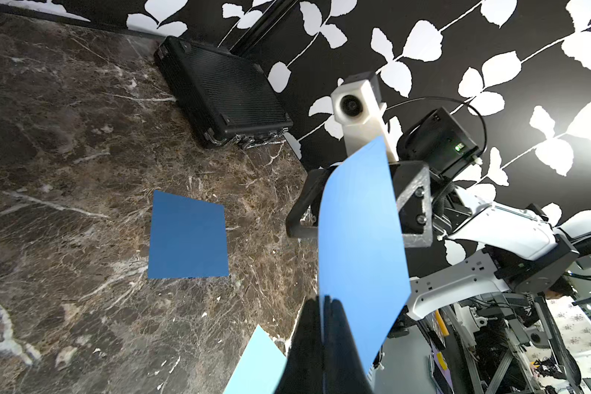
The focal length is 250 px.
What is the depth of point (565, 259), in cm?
34.9
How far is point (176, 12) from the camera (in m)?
0.544
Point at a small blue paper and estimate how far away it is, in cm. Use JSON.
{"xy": [188, 234], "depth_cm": 37.8}
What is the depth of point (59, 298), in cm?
24.0
